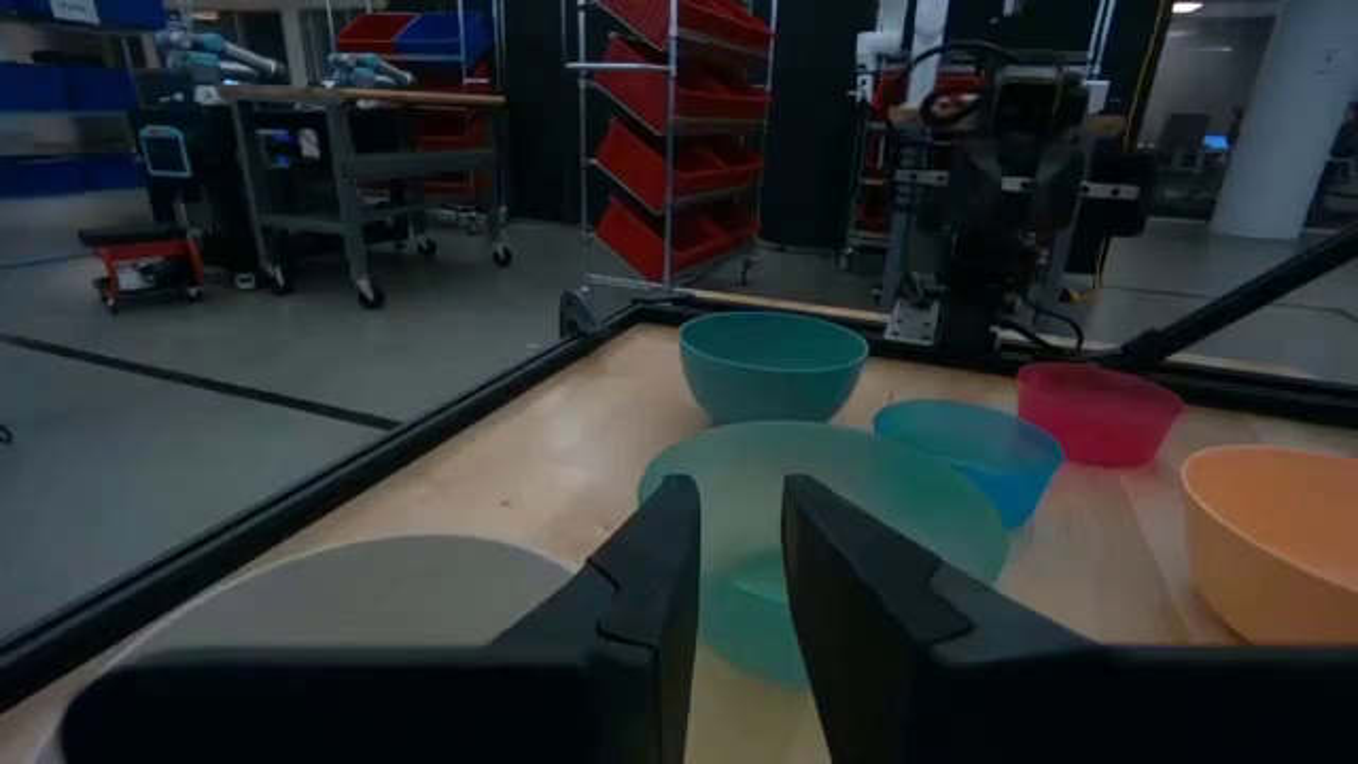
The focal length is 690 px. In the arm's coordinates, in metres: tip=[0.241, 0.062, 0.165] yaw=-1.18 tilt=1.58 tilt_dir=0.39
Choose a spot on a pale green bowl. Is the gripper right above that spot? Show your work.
Pale green bowl: pixel (902, 510)
Going straight down, the gripper lands: below the picture
Error right in the picture ≈ 0.111 m
Error up in the picture ≈ 0.220 m
Picture right, in the arm's axes = (cos(yaw), sin(yaw)) = (cos(-1.18), sin(-1.18)) = (0.381, -0.925)
Picture up, in the arm's axes = (-sin(yaw), cos(yaw)) = (0.925, 0.381)
Move = error right * picture right + error up * picture up = 0.111 * (0.381, -0.925) + 0.220 * (0.925, 0.381) = (0.246, -0.019) m
Target = tip + move = (0.241, 0.062) + (0.246, -0.019) = (0.487, 0.043) m
Distance to move = sqrt(0.246^2 + (-0.019)^2) = 0.247 m
Lined up (within 0.02 m)? 0.247 >= 0.02, so no
